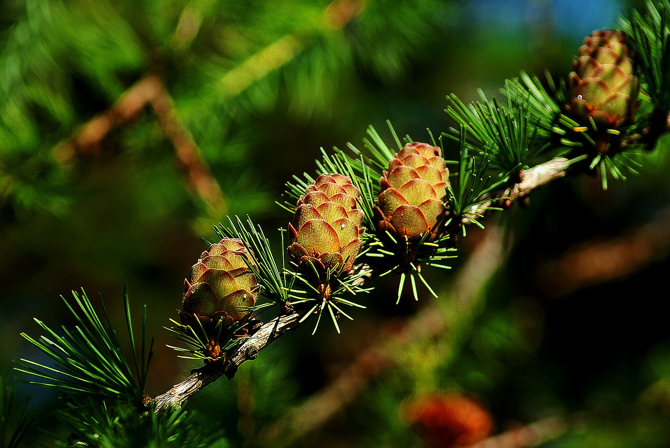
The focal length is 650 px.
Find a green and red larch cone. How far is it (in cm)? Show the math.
Position in the image: (220, 290)
Edge pixels: (208, 354), (237, 239)
Apparent size = √((237 - 208)² + (354 - 239)²) = 119 px
True size ≈ 3.2 cm
Distance from the camera = focal length · true size / apparent size = 650 · 3.2 / 119 = 17.5 cm
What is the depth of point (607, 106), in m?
0.206
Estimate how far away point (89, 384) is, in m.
0.178
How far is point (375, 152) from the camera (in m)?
0.213
